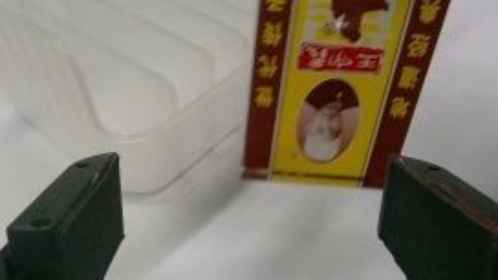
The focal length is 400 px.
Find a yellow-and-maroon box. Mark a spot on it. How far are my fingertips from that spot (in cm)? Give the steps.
Where the fingertips would meet: pixel (250, 180), depth: about 11.2 cm
Yellow-and-maroon box: pixel (352, 10), depth: about 12.6 cm
Ahead = object depth - fingertip depth = 12.6 - 11.2 = 1.4 cm
Right of the fingertips: about 3.4 cm
Down from the fingertips: about -5.4 cm
Distance = sqrt(ahead^2 + right^2 + down^2) = sqrt(1.4^2 + 3.4^2 + (-5.4)^2) = 6.5 cm
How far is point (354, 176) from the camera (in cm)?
15.6
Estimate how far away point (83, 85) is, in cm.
14.8
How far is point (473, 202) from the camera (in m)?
0.075
